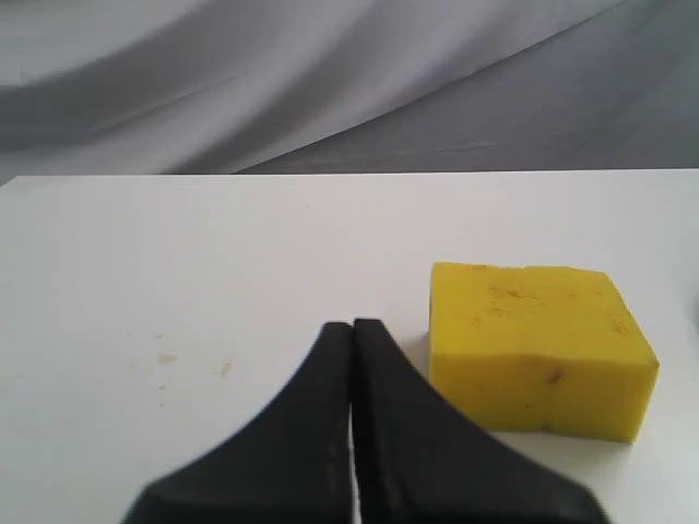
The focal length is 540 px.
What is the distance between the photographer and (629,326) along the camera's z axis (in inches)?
12.58

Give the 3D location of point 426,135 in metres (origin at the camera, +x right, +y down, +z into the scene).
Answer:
(0.167, -0.216, 1.136)

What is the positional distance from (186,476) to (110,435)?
1.078ft

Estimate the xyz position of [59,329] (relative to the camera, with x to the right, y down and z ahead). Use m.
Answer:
(-0.235, 0.074, 0.443)

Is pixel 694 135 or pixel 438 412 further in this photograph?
pixel 694 135

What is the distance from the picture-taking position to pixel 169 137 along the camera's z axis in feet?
3.74

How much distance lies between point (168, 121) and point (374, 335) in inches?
43.95

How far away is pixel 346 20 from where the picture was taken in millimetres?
1005

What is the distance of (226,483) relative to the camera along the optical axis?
60 millimetres

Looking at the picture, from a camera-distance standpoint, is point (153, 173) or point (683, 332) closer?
point (683, 332)

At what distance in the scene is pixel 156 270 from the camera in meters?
0.51

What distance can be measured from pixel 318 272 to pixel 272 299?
5.5 centimetres

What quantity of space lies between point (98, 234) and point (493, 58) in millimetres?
796

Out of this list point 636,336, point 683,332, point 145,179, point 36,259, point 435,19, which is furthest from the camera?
point 435,19

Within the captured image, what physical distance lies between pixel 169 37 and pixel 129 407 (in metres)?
0.85

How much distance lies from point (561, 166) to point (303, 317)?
90.1 centimetres

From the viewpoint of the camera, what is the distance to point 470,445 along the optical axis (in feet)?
0.23

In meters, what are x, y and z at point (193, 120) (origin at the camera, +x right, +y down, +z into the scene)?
(-0.320, -0.244, 1.122)

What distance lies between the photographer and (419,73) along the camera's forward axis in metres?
1.06

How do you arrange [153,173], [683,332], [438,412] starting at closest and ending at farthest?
[438,412]
[683,332]
[153,173]

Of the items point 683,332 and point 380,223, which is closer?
point 683,332

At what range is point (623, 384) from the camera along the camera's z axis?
0.30 metres

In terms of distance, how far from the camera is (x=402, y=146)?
115.1 centimetres
